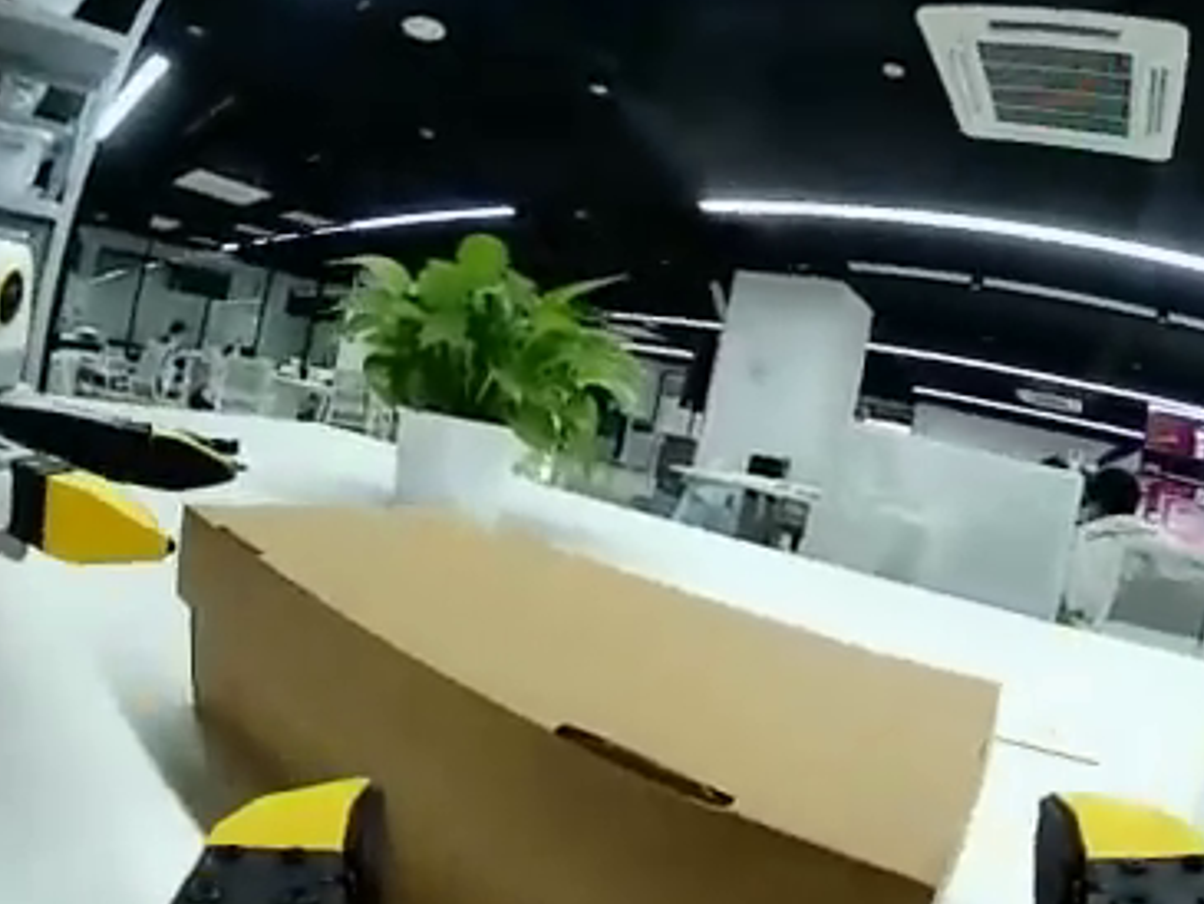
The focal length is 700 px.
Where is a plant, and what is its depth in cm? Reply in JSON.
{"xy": [470, 341], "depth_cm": 70.6}
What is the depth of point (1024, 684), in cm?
57.7
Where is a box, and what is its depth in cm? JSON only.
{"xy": [681, 813], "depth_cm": 12.3}
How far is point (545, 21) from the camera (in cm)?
256.2
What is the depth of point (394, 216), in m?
5.157
